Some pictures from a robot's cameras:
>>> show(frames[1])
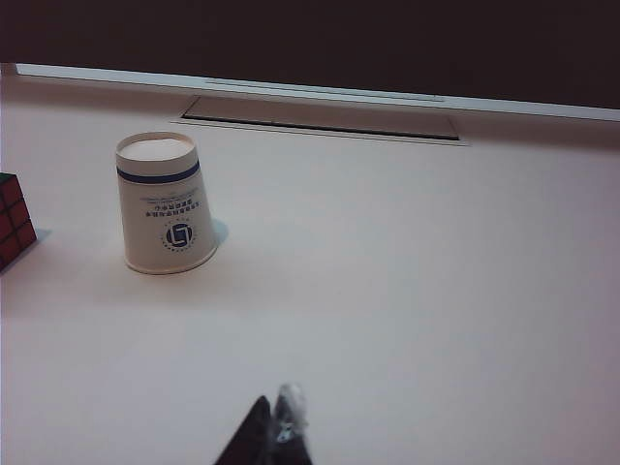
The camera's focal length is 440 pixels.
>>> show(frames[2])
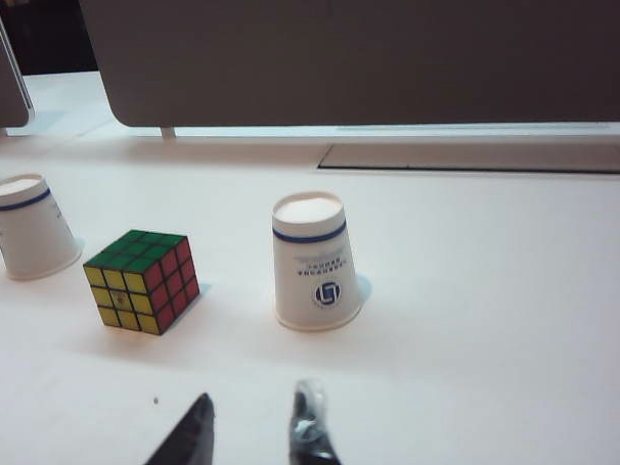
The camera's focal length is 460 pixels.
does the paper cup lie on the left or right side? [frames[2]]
left
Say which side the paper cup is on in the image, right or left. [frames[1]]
left
